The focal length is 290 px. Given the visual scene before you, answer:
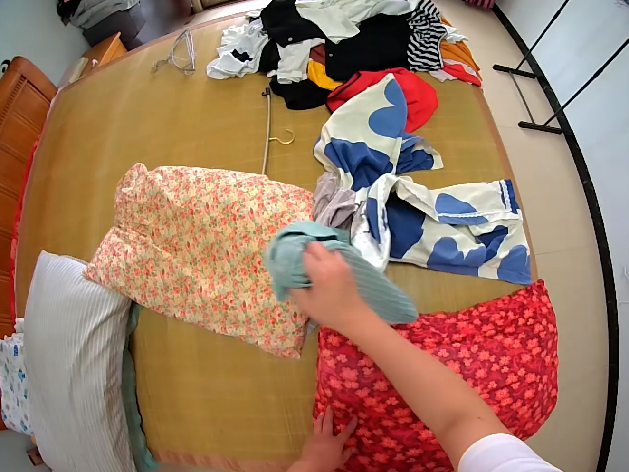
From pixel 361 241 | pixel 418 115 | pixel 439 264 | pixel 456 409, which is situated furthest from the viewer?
pixel 418 115

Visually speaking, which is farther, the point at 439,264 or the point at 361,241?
the point at 439,264

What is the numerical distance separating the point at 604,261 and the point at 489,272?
4.480 ft

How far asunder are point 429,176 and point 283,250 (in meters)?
0.542

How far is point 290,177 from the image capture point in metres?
0.785

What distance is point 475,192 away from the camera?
71.1 centimetres

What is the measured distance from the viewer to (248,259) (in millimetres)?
628

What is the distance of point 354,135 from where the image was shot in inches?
28.31

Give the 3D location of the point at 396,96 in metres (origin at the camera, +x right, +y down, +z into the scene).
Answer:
(0.205, -0.377, 0.700)

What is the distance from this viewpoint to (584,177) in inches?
49.50

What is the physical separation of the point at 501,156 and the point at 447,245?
40.4 centimetres

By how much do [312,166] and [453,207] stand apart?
39.5 cm

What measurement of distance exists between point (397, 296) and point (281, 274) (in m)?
0.241

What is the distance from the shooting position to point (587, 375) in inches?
44.04

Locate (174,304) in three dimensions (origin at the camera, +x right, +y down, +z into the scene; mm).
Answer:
(-357, 163, 660)

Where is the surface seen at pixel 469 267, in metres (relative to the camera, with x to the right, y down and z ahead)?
(0.386, 0.076, 0.659)

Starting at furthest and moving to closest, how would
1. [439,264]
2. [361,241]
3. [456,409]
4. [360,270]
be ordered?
[439,264] → [361,241] → [360,270] → [456,409]

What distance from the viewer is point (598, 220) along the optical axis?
1175 mm

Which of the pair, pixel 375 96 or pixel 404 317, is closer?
pixel 404 317

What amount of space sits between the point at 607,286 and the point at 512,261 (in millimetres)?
1316

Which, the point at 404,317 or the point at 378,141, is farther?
the point at 378,141

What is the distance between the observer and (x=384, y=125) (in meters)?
0.718

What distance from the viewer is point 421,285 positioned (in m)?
0.696
